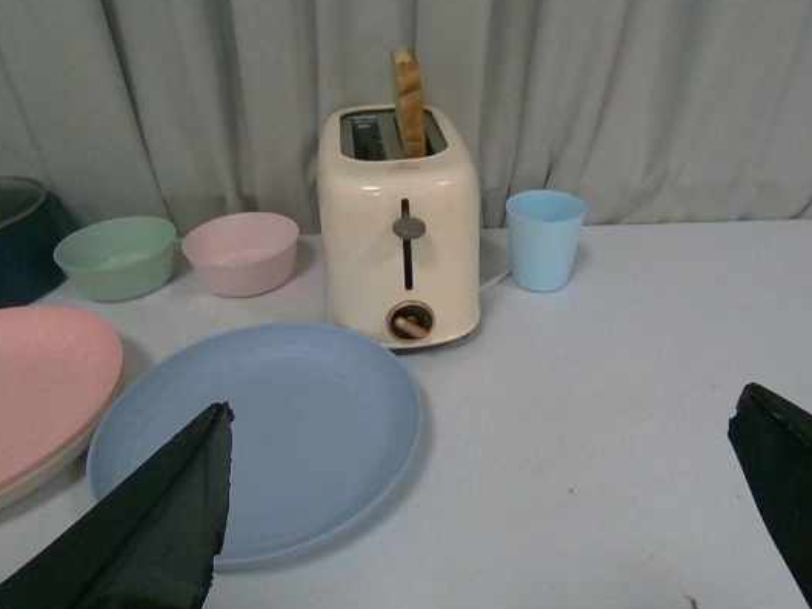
Operator: How far should the green bowl seen at 139,242 move left/right, up/down and forward/back, in the camera's frame, to reach where the pink plate seen at 16,383 is? Give it in centimeters. Positive means right and down and forward.
Robot: -2.5, +12.5, -17.6
Operator: To end up at the blue plate seen at 323,400, should the pink plate seen at 16,383 be nudged left or right?
Robot: right
Operator: The toaster is the target. Does the green bowl seen at 139,242 need to go farther from the camera or closer to it to reach it? Answer with one word.
Robot: closer
Operator: On the image's horizontal axis, does the green bowl seen at 139,242 fall left or right of the toaster?
Robot: left
Operator: I'm curious, is the green bowl seen at 139,242 narrower than 5.5 cm?
Robot: no
Operator: Is the toaster less broad than 8 cm?
Robot: no
